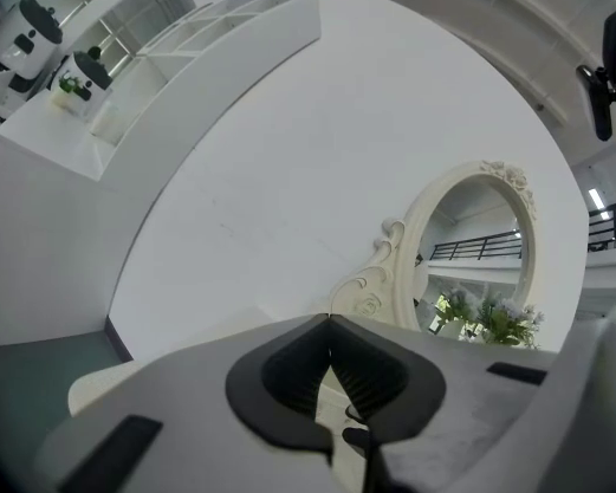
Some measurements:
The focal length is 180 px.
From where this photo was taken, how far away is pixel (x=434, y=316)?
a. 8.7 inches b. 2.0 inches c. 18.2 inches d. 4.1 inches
c

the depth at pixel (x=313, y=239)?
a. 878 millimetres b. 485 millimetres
b

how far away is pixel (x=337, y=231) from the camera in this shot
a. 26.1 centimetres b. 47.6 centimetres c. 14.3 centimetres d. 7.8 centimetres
b

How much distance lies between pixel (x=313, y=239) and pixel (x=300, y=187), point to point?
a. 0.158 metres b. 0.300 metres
a

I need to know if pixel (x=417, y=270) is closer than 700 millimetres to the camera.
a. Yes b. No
a

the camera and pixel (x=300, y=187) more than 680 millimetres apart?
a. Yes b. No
b

